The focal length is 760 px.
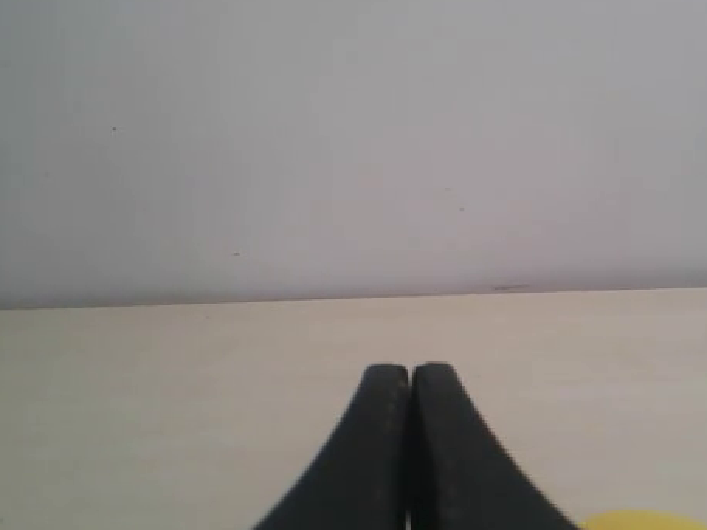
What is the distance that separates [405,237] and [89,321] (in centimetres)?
29.9

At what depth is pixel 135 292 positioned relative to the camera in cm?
76.5

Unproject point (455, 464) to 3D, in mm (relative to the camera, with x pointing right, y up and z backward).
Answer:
(12, -22, -88)

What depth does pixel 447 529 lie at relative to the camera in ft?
0.248

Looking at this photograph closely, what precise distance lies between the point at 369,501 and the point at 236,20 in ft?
2.065

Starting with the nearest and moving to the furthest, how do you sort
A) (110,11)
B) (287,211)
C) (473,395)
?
(473,395) < (110,11) < (287,211)

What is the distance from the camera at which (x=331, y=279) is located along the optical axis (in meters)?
0.763

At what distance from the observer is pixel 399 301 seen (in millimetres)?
733

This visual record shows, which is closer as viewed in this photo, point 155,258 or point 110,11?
point 110,11

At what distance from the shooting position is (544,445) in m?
0.517

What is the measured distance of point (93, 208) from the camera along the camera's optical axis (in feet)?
2.389

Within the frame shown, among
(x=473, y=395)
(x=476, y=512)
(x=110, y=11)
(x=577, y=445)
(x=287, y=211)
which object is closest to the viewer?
(x=476, y=512)

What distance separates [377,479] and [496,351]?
0.563m

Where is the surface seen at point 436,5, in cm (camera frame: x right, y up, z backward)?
(7.2, 22.5, -64.6)

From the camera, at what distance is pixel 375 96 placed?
681 mm

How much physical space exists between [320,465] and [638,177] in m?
0.691

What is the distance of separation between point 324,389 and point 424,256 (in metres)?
0.206

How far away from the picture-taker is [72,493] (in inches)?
19.69

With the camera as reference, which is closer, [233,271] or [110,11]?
[110,11]

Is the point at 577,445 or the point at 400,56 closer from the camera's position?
the point at 577,445

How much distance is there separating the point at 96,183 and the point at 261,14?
219mm

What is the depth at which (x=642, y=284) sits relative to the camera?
0.763 meters

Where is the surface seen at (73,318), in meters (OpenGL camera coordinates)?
(-0.253, -0.047, -0.725)
